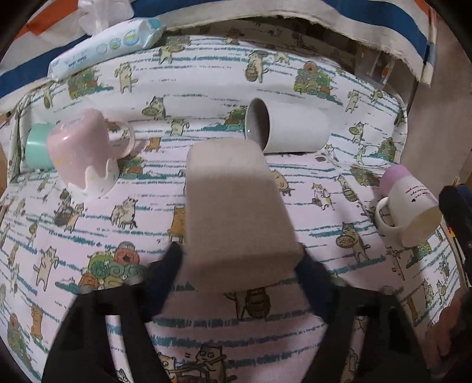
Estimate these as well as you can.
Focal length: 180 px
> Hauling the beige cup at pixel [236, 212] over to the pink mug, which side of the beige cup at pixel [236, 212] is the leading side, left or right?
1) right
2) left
2
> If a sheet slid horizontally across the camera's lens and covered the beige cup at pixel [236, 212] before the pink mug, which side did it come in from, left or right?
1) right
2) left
1
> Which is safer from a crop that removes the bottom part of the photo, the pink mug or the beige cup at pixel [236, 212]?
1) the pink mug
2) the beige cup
1
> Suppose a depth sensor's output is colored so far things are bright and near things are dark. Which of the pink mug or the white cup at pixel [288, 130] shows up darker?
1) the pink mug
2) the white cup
1
